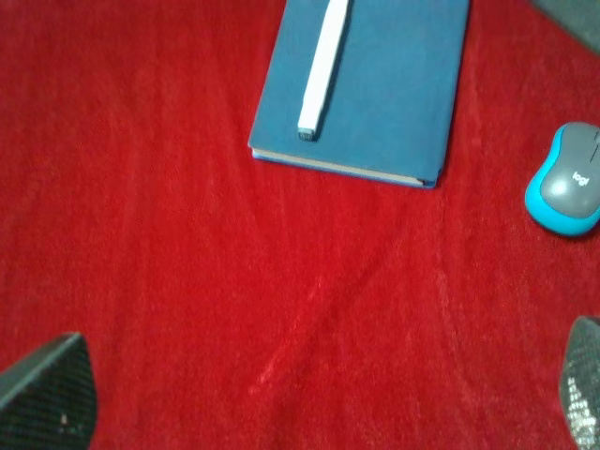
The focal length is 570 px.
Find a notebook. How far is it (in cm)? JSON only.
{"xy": [388, 112], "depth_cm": 46.9}
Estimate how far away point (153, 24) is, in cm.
53.3
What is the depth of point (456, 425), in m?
0.395
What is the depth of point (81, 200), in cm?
47.4
